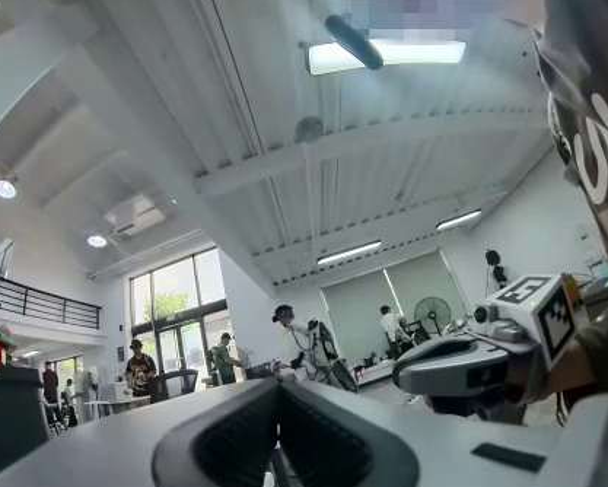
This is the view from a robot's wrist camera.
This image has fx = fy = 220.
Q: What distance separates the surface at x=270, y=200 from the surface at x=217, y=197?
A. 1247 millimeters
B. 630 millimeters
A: B. 630 millimeters
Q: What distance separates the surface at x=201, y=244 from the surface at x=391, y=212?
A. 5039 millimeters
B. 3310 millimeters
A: A. 5039 millimeters
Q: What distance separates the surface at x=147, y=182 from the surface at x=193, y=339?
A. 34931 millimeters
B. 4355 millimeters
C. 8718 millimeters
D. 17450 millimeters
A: B. 4355 millimeters
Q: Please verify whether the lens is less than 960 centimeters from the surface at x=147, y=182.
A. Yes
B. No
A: A. Yes
